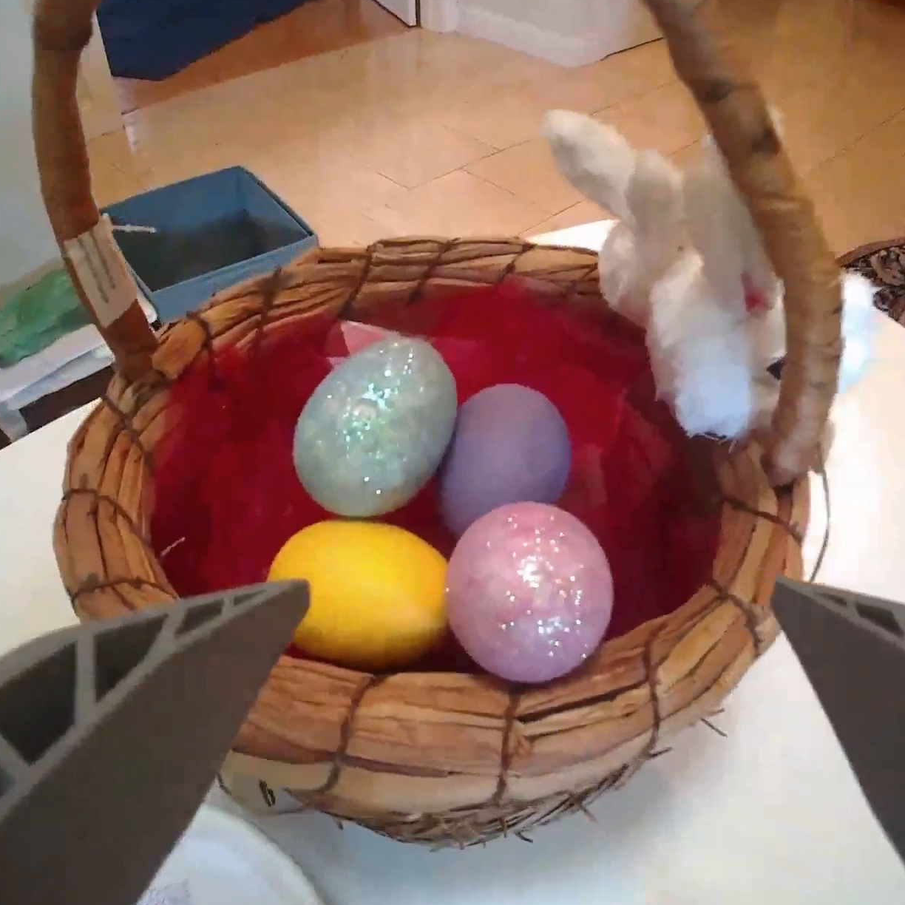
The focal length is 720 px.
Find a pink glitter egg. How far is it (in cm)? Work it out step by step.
Pixel: (529, 579)
Endpoints: (529, 502), (529, 682)
Apparent span = 682 - 502 = 180 px
True span: about 4.2 cm
Depth = focal length * true span / apparent span = 720 * 4.2 / 180 = 16.8 cm
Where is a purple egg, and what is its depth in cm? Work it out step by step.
Pixel: (509, 452)
Endpoints: (441, 473), (567, 427)
Apparent span = sqrt((567 - 441)^2 + (473 - 427)^2) = 134 px
True span: about 4.0 cm
Depth = focal length * true span / apparent span = 720 * 4.0 / 134 = 21.5 cm
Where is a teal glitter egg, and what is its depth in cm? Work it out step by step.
Pixel: (378, 421)
Endpoints: (312, 497), (442, 359)
Apparent span = sqrt((442 - 312)^2 + (497 - 359)^2) = 190 px
True span: about 5.2 cm
Depth = focal length * true span / apparent span = 720 * 5.2 / 190 = 19.7 cm
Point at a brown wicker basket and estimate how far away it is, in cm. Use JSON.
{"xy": [424, 757], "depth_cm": 15.5}
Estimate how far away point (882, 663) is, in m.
0.09
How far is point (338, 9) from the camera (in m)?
3.52
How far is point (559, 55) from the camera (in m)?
3.07
